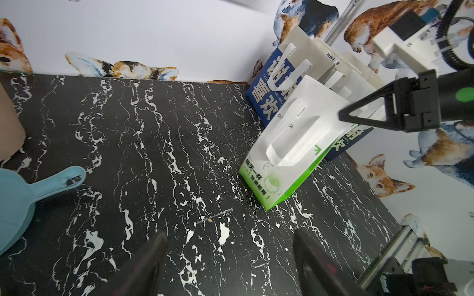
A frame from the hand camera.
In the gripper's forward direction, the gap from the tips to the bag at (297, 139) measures 22 cm.
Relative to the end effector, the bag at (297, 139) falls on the right.
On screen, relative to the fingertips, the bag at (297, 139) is higher.
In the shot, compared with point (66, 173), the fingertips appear lower.
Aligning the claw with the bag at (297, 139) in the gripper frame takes 12 cm to the right and 4 cm down.
